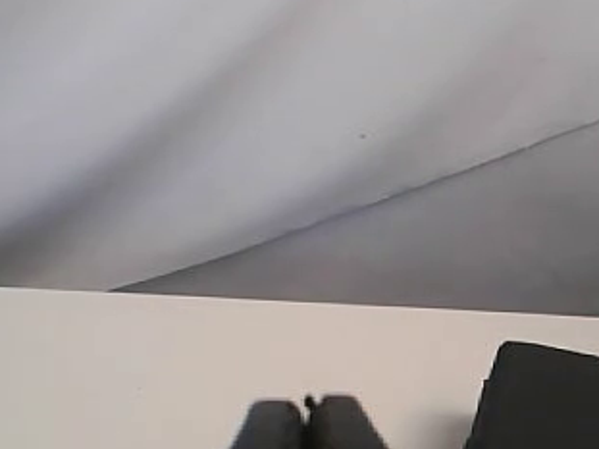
> dist pixel (359,316) to pixel (497,118) in mm?
About 350 mm.
> Let me know the depth of pixel (191,440). I need it in mm.
About 528 mm.
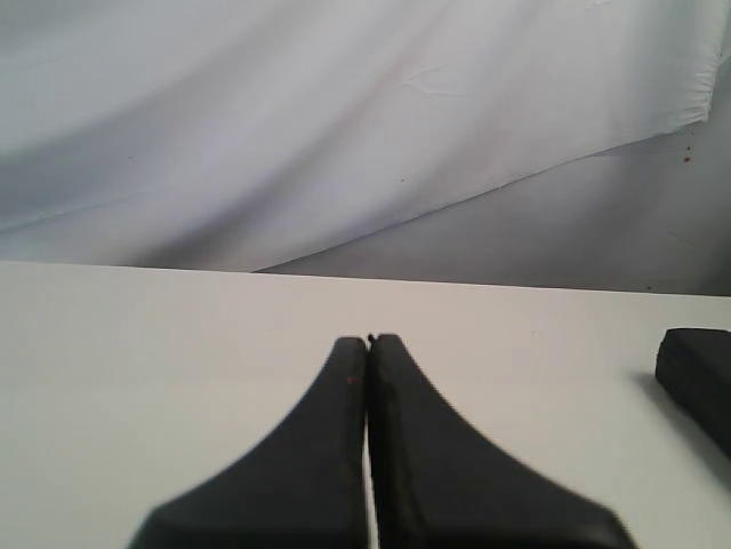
> dist pixel (346,260) to pixel (101,129) in mm?
About 444 mm.
> Let me know the depth of pixel (452,221). I need it in mm.
About 993 mm.
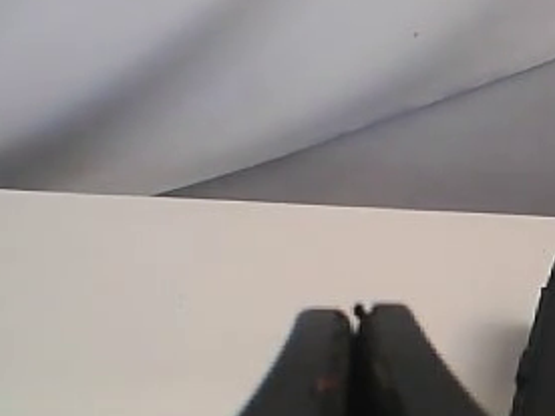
> dist pixel (545,183) to pixel (302,228) in mm?
About 428 mm.
> Let me know the depth of pixel (302,228). I need it in mm.
About 681 mm.
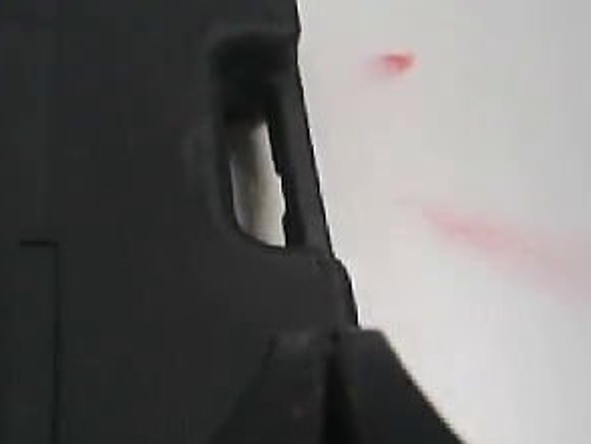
> dist pixel (463,274) to pixel (519,103) in mm?
About 121 mm.
> Let me know the depth of pixel (157,211). I need it in mm.
About 341 mm.
